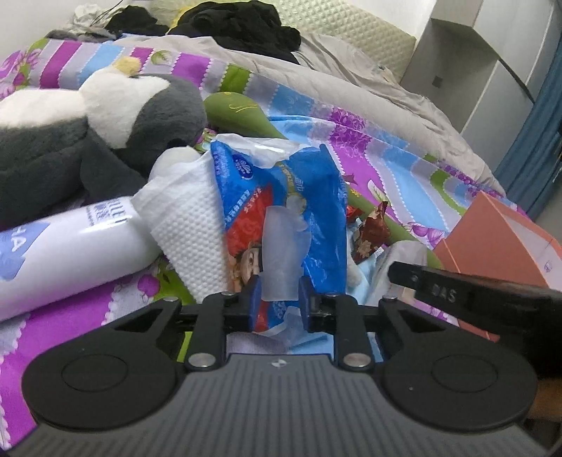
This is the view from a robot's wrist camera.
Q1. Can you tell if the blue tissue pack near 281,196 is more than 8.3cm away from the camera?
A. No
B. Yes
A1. B. Yes

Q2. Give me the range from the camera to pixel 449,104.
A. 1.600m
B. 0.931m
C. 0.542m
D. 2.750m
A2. A. 1.600m

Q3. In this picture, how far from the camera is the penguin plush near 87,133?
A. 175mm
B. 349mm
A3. A. 175mm

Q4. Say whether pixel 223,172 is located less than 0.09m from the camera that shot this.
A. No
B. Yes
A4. A. No

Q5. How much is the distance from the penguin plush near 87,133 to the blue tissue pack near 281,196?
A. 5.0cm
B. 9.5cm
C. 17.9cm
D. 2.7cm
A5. C. 17.9cm

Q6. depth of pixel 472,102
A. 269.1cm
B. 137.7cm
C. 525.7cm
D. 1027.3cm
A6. B. 137.7cm

